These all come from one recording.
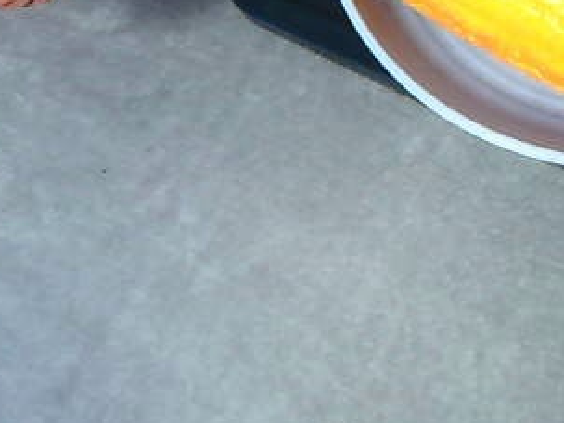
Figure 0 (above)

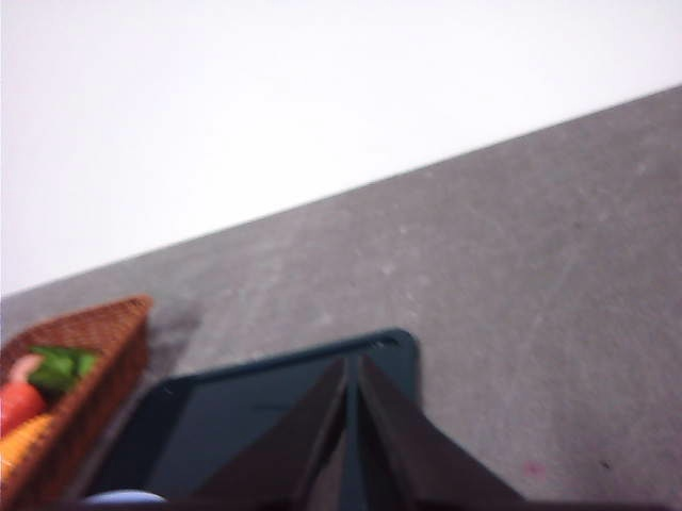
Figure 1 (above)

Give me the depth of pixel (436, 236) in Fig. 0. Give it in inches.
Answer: About 10.1 inches
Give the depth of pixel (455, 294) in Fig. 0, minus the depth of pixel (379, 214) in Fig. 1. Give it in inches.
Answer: -15.1 inches
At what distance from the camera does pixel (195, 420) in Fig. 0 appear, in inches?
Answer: About 10.8 inches
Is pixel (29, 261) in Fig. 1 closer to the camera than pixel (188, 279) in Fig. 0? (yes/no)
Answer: No
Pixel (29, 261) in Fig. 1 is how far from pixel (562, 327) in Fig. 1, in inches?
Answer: About 37.2 inches
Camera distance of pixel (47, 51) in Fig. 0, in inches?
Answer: About 12.8 inches
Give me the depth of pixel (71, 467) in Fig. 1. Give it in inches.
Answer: About 15.5 inches
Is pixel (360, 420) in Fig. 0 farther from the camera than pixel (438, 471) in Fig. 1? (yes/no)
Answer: Yes
